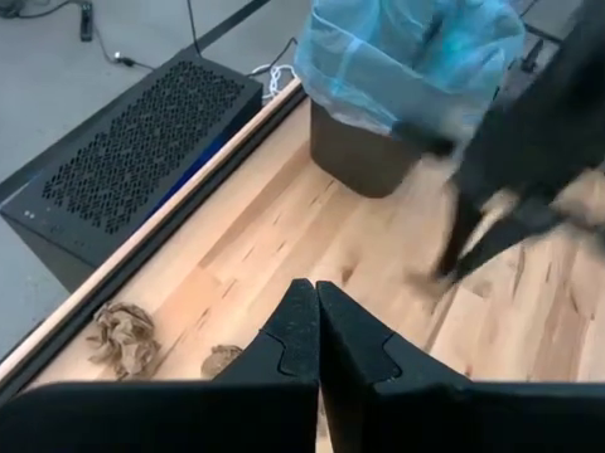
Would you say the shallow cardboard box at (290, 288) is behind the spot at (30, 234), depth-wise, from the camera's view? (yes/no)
I can't spot any shallow cardboard box.

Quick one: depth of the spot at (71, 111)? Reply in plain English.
Close to 163.0 cm.

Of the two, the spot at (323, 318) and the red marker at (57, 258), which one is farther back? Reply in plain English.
This image doesn't seem to have a red marker in it.

